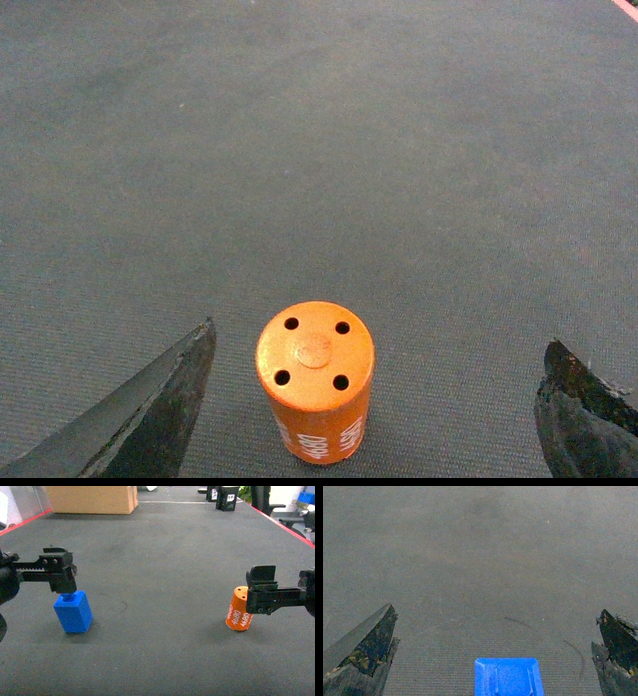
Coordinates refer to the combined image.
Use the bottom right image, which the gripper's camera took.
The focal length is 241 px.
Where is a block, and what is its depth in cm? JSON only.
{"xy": [509, 678], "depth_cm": 14.2}
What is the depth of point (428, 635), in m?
0.265
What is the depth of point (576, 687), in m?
0.228
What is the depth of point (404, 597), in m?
0.304
